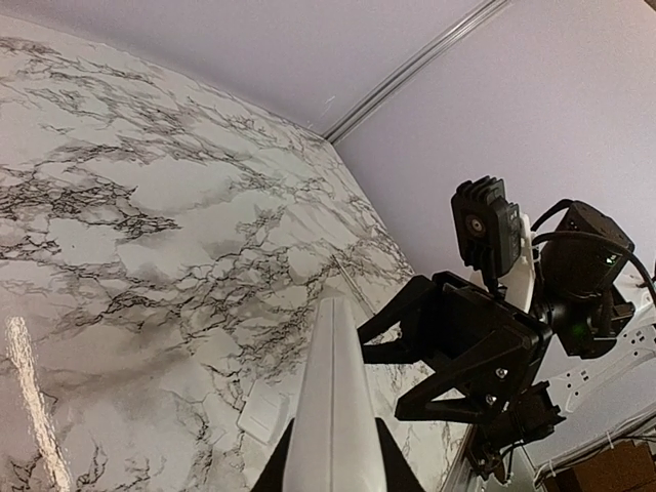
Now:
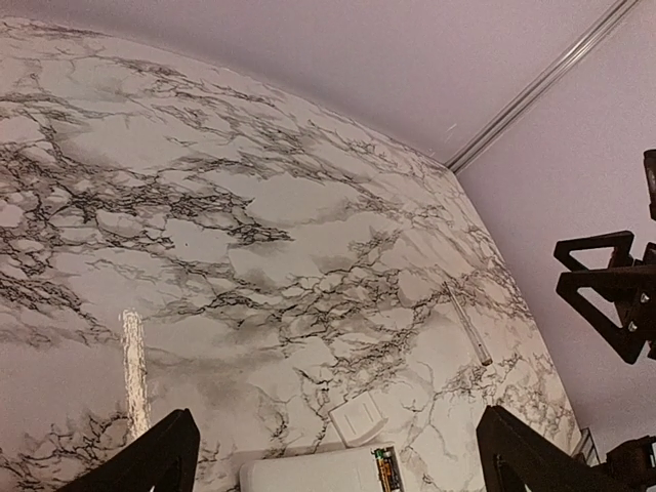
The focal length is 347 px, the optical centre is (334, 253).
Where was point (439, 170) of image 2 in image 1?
[317, 142]
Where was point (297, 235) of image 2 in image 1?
[184, 222]
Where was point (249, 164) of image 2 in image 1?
[129, 149]
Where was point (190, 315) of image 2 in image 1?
[88, 325]
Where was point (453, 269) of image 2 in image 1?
[339, 240]
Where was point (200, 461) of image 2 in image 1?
[134, 482]
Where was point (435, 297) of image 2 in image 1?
[325, 271]
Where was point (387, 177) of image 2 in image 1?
[268, 153]
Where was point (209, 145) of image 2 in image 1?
[87, 130]
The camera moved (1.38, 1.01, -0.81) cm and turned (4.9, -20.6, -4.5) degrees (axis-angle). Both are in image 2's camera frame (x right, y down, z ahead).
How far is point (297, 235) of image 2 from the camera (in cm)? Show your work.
Same point in image 1: (184, 222)
Lens distortion: too large to triangulate
Depth by eye ≈ 34.8 cm
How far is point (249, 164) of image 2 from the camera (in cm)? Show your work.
Same point in image 1: (129, 149)
Lens distortion: too large to triangulate
Depth by eye ≈ 36.6 cm
